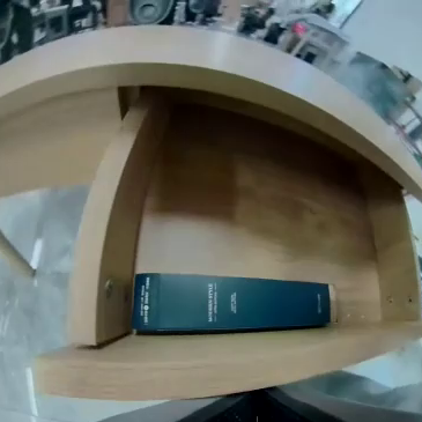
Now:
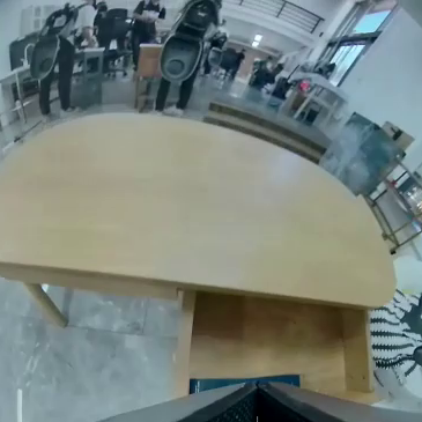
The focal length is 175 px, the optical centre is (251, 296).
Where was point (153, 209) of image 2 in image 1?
out of view
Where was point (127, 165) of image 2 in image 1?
out of view
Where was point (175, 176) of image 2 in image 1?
out of view
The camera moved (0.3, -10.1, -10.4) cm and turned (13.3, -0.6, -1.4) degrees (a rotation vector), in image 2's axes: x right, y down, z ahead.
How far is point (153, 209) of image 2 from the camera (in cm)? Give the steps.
Match in image 1: out of view, so can't triangulate
Estimated depth ~ 18.5 cm
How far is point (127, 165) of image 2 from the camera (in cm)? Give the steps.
Match in image 1: out of view, so can't triangulate
Estimated depth ~ 20.0 cm
